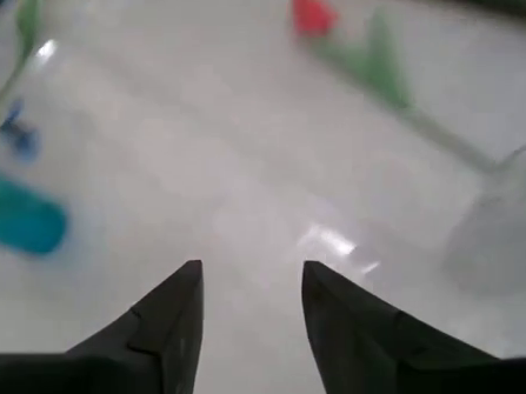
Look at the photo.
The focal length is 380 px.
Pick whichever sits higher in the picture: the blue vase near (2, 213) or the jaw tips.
the blue vase near (2, 213)
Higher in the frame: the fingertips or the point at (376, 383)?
the fingertips
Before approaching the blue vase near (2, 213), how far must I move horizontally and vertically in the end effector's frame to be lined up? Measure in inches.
left 7.8, down 2.3
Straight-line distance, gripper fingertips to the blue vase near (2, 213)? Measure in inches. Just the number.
11.6
